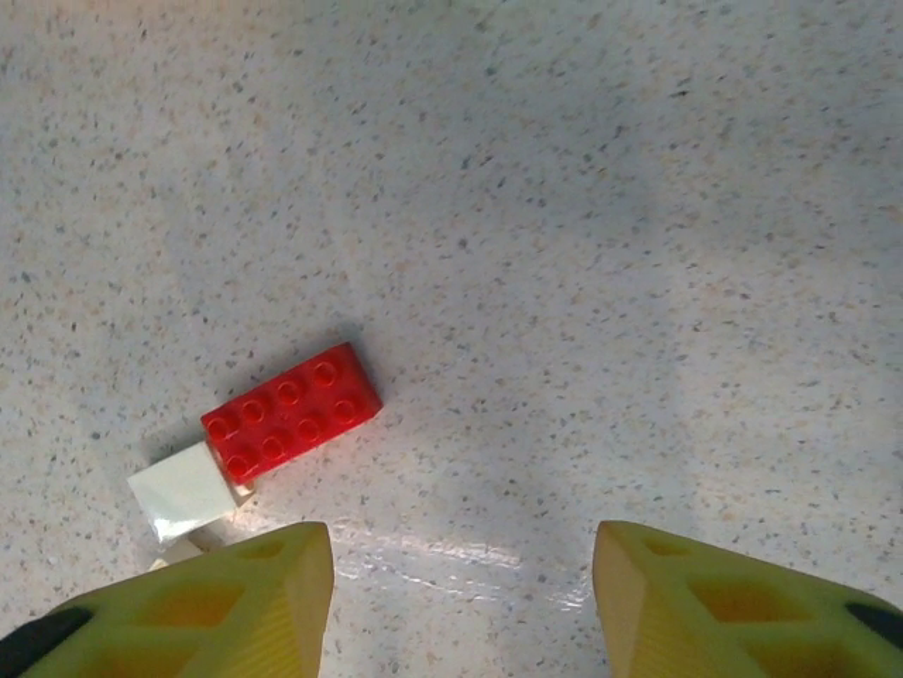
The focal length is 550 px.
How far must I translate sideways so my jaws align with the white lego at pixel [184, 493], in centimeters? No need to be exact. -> 11 to the left
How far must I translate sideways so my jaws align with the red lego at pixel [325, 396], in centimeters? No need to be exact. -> 5 to the left
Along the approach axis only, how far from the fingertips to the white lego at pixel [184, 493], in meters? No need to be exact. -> 0.11
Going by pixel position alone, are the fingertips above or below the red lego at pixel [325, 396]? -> below
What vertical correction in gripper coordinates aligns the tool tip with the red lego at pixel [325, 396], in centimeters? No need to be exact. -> 4 down
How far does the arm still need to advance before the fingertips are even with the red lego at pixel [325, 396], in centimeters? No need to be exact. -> 11
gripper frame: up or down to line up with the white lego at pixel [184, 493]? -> down
